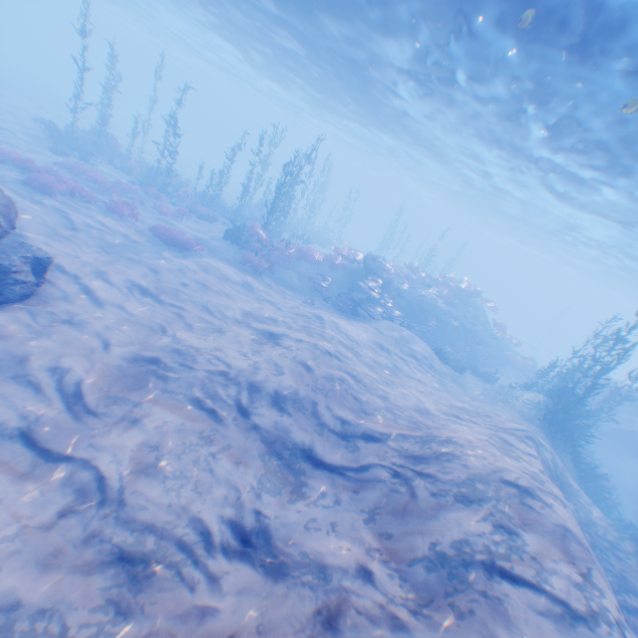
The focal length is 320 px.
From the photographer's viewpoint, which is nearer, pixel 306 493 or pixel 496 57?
pixel 306 493

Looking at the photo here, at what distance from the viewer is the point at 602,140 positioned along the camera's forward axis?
1316cm

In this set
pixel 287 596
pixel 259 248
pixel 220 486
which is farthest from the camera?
pixel 259 248

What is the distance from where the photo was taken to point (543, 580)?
15.0 ft

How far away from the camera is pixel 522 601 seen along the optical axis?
4262 millimetres

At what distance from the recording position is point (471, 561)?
15.8 feet

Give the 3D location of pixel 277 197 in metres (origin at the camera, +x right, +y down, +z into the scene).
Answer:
(-2.60, -7.62, 20.08)

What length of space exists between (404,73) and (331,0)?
504 cm

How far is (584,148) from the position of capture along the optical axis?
14.5 m

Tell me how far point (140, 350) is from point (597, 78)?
16101 mm

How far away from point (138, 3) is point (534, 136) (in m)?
43.1

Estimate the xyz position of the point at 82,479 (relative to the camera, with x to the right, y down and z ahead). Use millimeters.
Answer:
(-3888, 2644, 5238)

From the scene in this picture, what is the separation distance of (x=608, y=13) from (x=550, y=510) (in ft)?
38.0

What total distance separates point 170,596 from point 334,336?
32.3ft

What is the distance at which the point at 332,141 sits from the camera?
5847cm

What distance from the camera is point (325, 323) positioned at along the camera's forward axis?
1455 centimetres

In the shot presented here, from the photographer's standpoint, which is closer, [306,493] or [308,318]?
[306,493]

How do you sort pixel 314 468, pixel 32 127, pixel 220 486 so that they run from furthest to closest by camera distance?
pixel 32 127
pixel 314 468
pixel 220 486

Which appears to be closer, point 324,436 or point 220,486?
point 220,486

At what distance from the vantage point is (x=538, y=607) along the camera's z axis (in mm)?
4191

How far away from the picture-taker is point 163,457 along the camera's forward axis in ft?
19.9

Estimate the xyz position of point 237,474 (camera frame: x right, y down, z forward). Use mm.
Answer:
(-1624, 3098, 6375)

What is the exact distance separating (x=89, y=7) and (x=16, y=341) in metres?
22.6
